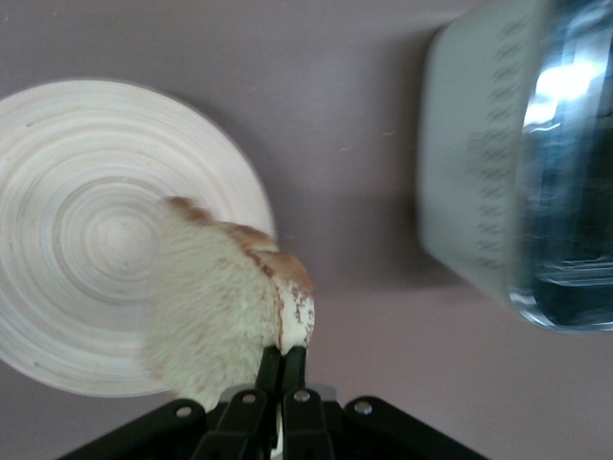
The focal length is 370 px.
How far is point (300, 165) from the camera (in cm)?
37.1
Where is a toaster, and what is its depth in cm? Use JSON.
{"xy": [498, 163], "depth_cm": 25.2}
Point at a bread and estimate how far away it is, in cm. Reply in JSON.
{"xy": [230, 302], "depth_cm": 16.4}
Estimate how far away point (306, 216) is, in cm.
38.4
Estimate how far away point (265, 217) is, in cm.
35.6
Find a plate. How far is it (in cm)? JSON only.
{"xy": [86, 220], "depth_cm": 35.5}
